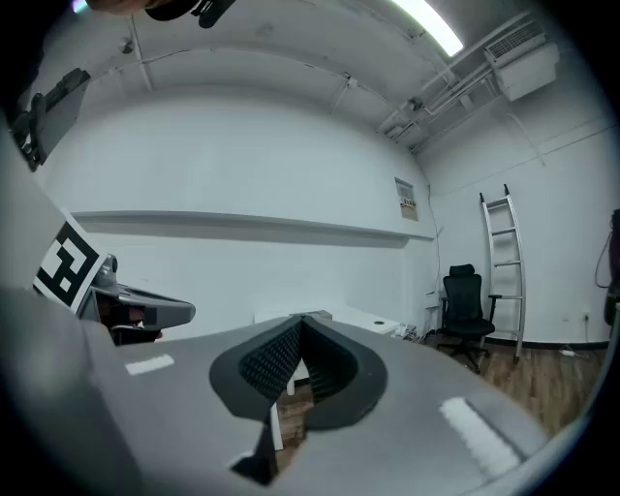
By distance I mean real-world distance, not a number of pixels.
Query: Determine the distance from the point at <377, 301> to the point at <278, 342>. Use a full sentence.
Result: The point at <278, 342> lies at a distance from the point at <377, 301> of about 1745 mm.
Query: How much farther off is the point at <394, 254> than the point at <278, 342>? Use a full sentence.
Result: Relative to the camera, the point at <394, 254> is deeper than the point at <278, 342> by 1645 mm.
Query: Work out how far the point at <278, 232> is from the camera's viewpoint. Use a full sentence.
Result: Measured from the camera, the point at <278, 232> is 1238 mm away.
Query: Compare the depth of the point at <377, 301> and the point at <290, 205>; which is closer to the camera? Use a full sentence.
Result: Between the point at <377, 301> and the point at <290, 205>, the one closer to the camera is the point at <290, 205>.
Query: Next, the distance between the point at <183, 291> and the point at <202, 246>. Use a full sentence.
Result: A straight line from the point at <183, 291> to the point at <202, 246> would be 379 mm long.
